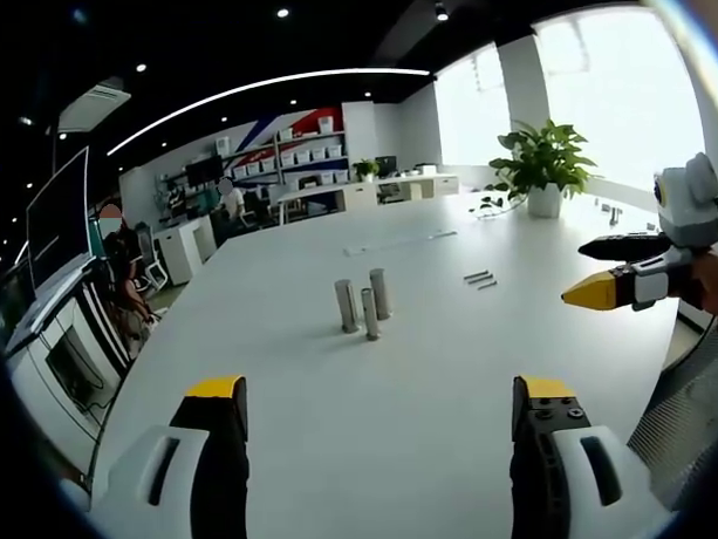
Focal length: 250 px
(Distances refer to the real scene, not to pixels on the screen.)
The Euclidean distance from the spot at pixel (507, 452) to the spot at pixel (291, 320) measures 313 mm.
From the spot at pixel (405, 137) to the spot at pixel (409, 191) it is 2441 mm.
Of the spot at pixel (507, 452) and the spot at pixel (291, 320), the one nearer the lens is the spot at pixel (507, 452).
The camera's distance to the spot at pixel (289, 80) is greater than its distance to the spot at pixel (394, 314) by 3252 mm.
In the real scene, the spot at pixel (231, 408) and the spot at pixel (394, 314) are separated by 272 mm, point to point.
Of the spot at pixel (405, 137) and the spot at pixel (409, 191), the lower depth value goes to the spot at pixel (409, 191).
